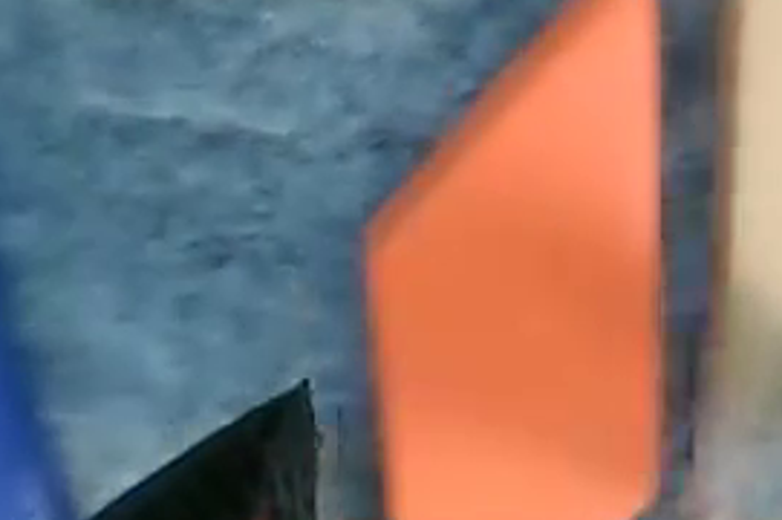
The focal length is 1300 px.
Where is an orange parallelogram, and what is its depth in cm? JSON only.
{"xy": [515, 255], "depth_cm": 11.6}
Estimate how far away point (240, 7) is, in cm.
11.2
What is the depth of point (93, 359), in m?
0.12
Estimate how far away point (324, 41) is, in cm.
11.3
